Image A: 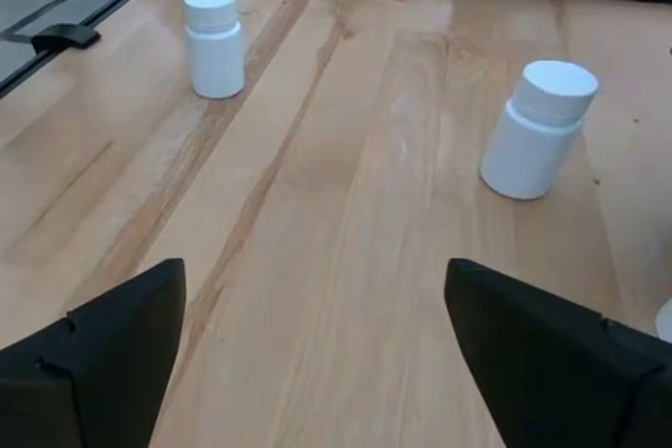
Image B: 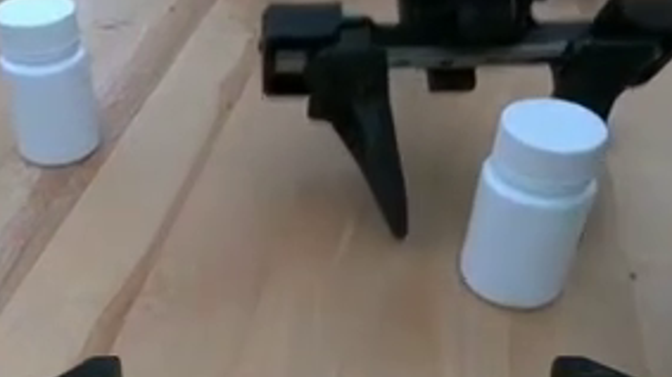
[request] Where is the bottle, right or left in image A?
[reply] Right.
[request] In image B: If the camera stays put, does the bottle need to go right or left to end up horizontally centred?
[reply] Left.
